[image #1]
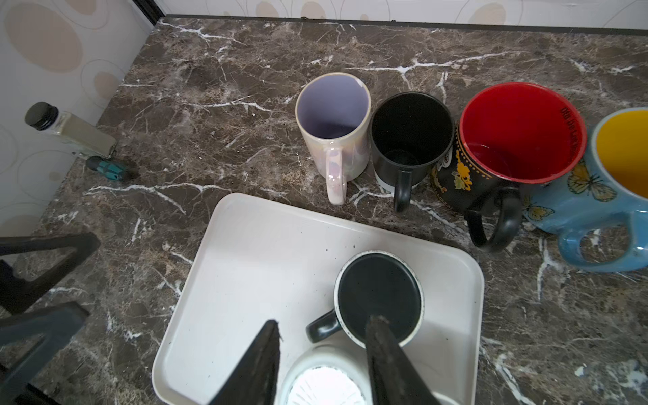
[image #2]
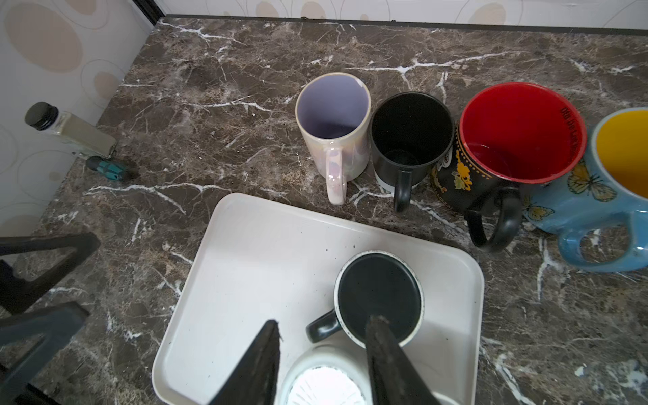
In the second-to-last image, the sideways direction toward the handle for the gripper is right.
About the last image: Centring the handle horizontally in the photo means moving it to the left.
